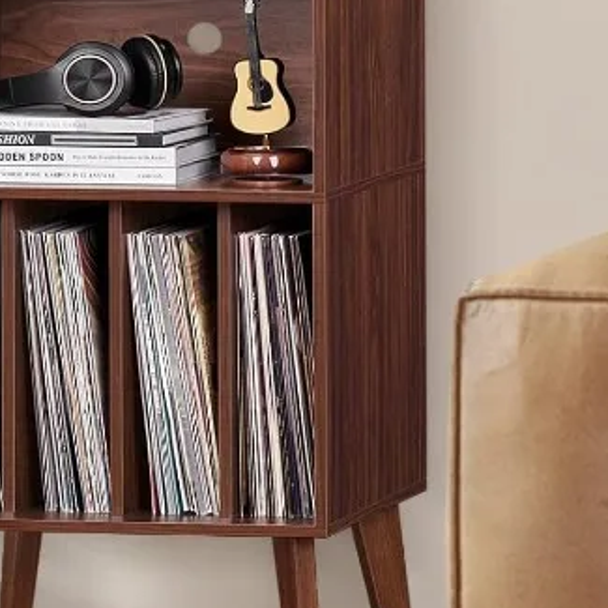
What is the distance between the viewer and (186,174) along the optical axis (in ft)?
20.7

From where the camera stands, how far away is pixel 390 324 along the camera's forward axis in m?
6.60

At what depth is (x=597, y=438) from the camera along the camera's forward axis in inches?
206

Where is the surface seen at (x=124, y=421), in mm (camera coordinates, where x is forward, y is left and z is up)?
(6271, 249, -163)

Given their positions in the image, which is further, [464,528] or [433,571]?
[433,571]

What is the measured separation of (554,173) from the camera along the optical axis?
685cm

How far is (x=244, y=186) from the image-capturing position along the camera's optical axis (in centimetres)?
624

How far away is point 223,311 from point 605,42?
0.91m

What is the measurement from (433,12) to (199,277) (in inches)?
29.8

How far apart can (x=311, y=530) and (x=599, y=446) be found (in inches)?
39.4

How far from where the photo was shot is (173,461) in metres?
6.30

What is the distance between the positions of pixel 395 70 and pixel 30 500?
0.84m

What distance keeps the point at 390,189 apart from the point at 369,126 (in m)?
0.19

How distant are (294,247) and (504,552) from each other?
3.39ft

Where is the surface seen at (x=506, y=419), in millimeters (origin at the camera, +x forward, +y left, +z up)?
(5282, -235, -135)

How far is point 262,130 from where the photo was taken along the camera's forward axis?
6.37 m

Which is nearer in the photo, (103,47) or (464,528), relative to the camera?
(464,528)

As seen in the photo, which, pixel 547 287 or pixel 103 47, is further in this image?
pixel 103 47

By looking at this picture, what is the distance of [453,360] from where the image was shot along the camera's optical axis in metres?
5.35

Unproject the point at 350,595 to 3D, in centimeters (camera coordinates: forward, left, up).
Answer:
(700, -7, -45)

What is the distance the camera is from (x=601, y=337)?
524cm
